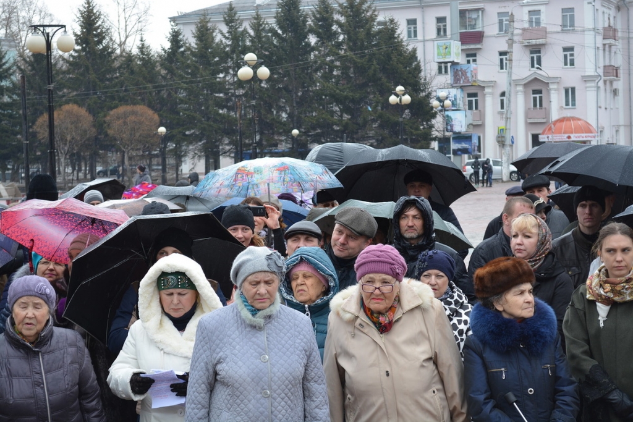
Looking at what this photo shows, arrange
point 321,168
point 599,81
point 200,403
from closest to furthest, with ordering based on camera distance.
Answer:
point 200,403
point 321,168
point 599,81

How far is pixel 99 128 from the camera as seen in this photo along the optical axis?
53469 millimetres

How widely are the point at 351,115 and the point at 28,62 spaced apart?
71.6ft

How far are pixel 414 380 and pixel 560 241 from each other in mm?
2661

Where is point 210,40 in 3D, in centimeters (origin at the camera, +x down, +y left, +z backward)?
(-1185, 737, -5600)

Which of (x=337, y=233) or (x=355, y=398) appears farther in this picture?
(x=337, y=233)

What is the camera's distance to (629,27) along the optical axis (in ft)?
236

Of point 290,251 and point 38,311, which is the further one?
point 290,251

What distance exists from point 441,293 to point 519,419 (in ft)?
2.93

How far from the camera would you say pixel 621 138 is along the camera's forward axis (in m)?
71.8

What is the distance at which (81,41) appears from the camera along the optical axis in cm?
5469

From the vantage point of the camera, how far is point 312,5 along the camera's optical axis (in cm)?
5950

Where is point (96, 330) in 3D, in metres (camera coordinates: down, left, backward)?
(0.72, 1.32, -4.84)

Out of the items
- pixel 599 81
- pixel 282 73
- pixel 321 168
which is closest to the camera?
pixel 321 168

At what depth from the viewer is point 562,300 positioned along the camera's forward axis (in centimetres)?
515

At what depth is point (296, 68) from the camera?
181 ft

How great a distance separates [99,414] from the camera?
15.3 ft

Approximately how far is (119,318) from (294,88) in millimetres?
51009

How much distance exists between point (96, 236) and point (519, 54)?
214 ft

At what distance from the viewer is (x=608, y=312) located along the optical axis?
4.61 m

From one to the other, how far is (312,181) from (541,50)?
63.0 meters

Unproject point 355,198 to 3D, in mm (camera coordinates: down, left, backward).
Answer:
(-133, -422, -8656)

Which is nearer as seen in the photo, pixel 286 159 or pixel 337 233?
pixel 337 233
